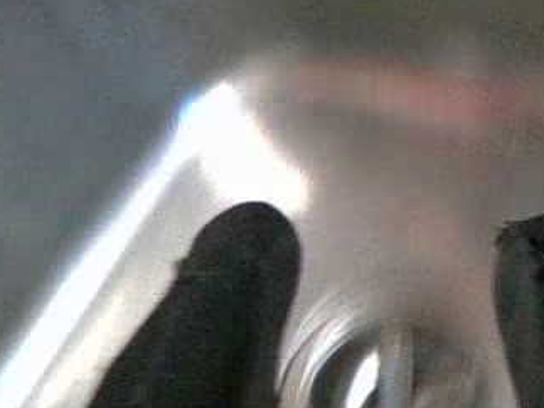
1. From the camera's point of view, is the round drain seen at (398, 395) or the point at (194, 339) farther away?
The round drain seen at (398, 395).
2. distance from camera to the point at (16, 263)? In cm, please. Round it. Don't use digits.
Thirty-four centimetres.
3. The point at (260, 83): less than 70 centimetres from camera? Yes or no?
Yes.
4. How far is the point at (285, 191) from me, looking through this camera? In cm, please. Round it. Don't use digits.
Thirty-six centimetres.
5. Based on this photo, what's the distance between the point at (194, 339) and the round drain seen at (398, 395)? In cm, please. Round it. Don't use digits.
Twenty-three centimetres.
